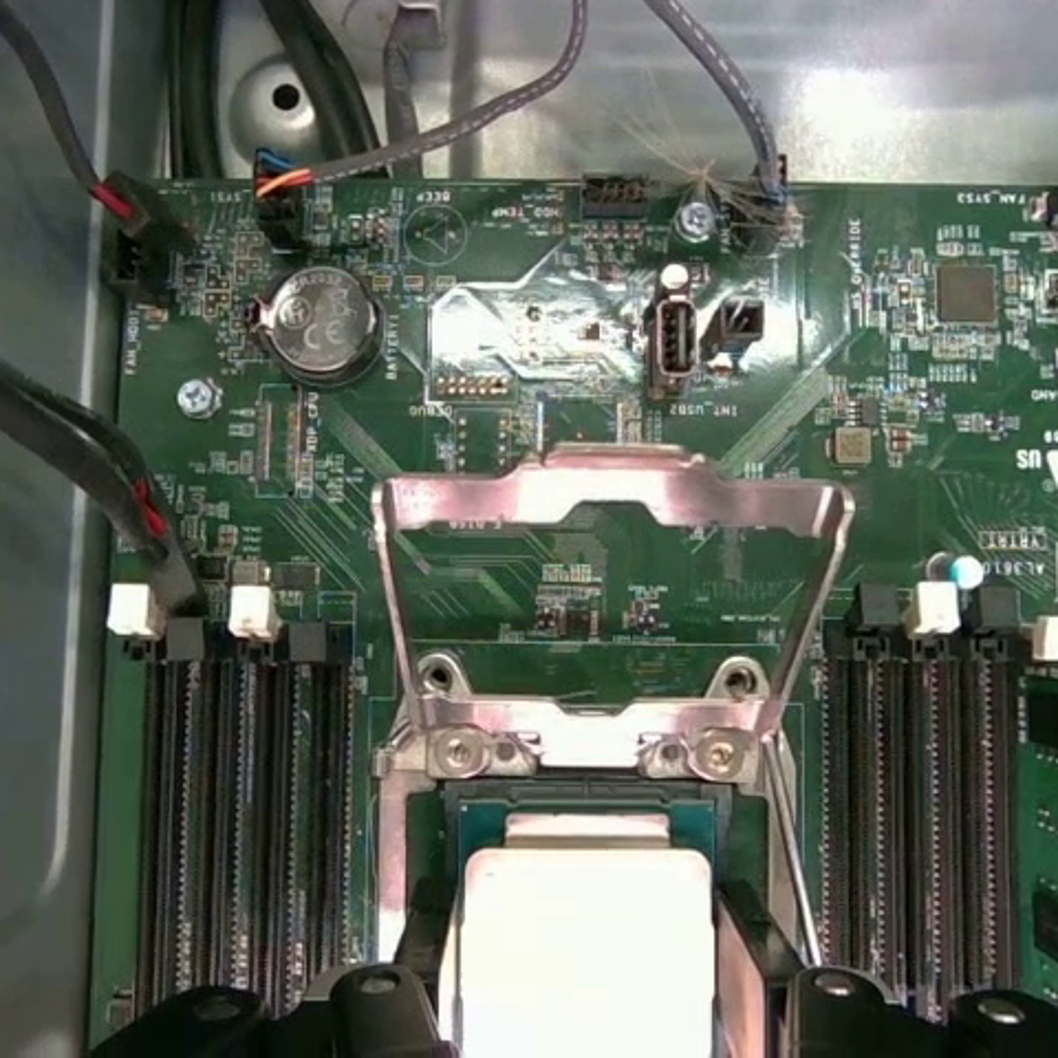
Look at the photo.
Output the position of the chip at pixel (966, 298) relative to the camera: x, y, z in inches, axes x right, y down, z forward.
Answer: (3.2, -1.8, 6.6)
